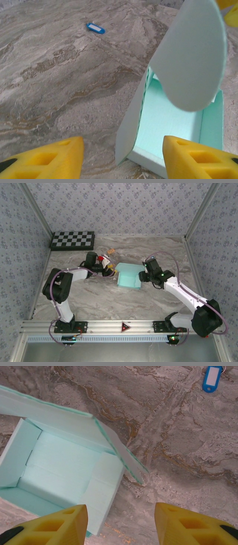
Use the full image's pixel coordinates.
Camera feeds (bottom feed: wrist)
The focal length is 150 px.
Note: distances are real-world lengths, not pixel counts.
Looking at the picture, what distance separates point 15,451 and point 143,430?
191 millimetres

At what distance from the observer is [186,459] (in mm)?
219

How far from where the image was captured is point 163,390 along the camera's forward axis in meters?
0.241

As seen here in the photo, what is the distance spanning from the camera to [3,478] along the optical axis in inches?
7.90

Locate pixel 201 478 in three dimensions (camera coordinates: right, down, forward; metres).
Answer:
(0.121, 0.034, 0.213)

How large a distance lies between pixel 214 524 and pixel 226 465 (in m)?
0.191

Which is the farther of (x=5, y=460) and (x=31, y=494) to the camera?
(x=31, y=494)

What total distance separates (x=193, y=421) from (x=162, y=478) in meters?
0.103

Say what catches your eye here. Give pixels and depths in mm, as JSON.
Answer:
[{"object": "marbled table", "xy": [178, 440], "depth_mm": 225}]

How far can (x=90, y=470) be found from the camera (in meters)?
0.224

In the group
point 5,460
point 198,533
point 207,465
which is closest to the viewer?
point 198,533

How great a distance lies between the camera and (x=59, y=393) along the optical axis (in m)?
0.253

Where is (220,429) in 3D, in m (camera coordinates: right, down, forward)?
(0.158, -0.041, 0.224)

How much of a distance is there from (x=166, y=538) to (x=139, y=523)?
0.474 feet

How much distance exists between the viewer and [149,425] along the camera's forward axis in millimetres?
232

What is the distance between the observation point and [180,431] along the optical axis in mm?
227

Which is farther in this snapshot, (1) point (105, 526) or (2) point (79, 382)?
(2) point (79, 382)

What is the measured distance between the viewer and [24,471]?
230 mm
